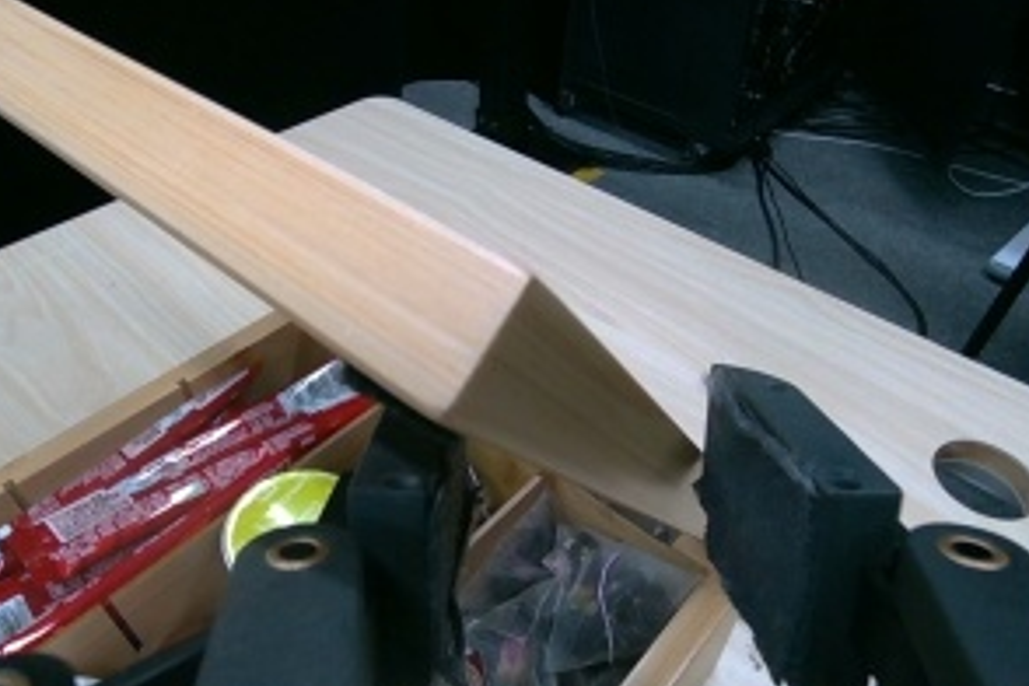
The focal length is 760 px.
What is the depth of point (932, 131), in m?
1.66
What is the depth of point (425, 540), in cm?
7.1
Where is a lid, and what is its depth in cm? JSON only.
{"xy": [215, 180], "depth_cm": 8.0}
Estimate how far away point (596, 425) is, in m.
0.08
